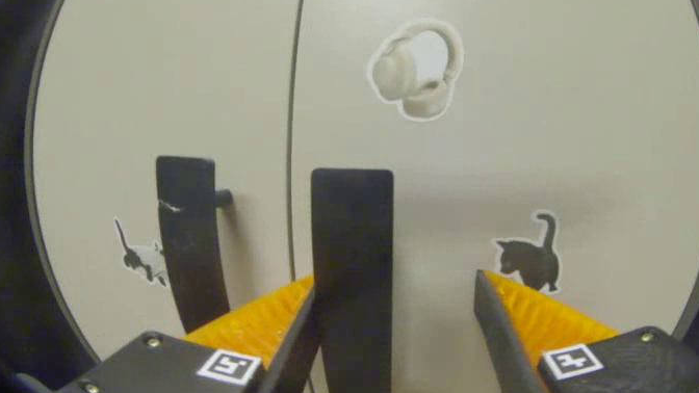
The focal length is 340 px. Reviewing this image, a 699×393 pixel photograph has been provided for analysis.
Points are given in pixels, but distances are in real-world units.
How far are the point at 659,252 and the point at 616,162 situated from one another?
0.079m

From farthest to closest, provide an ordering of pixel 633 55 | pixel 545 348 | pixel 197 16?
pixel 197 16, pixel 633 55, pixel 545 348

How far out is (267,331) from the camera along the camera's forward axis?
0.108m

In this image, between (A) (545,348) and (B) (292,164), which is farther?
(B) (292,164)

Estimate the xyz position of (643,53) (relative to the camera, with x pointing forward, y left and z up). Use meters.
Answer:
(0.115, -0.165, 0.083)

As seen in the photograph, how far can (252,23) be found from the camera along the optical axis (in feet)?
0.493

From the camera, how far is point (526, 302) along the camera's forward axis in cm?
11.4

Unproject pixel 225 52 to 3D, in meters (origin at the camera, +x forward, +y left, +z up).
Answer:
(0.155, 0.070, 0.084)

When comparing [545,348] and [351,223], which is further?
[351,223]

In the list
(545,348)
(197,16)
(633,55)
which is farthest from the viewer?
(197,16)

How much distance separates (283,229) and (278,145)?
1.86 inches

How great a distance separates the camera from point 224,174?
0.165 m

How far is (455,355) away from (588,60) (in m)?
0.197

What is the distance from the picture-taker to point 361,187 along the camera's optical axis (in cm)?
12.0

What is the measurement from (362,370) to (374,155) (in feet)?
0.373

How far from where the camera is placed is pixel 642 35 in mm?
113

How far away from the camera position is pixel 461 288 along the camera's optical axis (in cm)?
15.6

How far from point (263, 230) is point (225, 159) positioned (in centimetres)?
4.5

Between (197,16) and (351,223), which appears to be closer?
(351,223)

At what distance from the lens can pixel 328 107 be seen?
151mm

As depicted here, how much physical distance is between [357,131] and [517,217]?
0.296 feet

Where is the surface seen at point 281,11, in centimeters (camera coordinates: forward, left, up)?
(14.7, 4.0, 10.6)

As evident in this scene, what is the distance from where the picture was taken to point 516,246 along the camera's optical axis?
14.8cm
